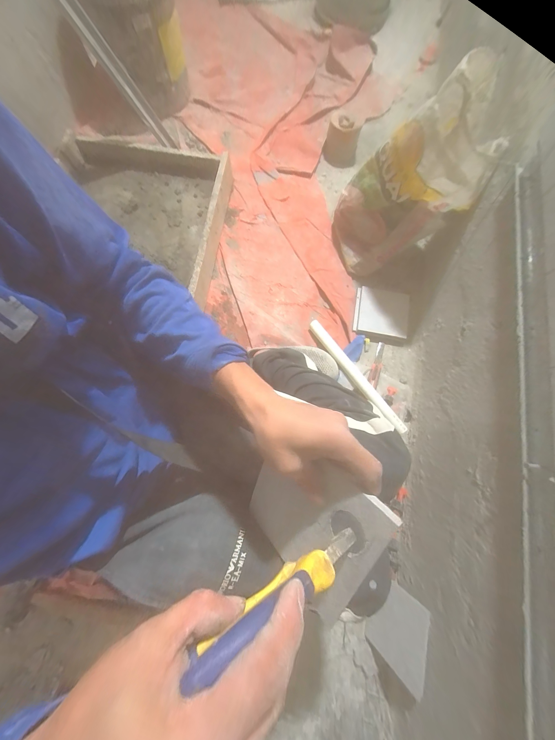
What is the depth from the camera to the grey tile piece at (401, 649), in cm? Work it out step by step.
Opposite edges: (393, 582), (419, 701)
True size across the view ≈ 27.2 cm
Size in the image = √((419 − 393)² + (701 − 582)²) = 122 px
Focal length ≈ 250 px
Distance from the camera = focal length × true size ÷ size in the image = 250 × 27.2 ÷ 122 = 55.7 cm
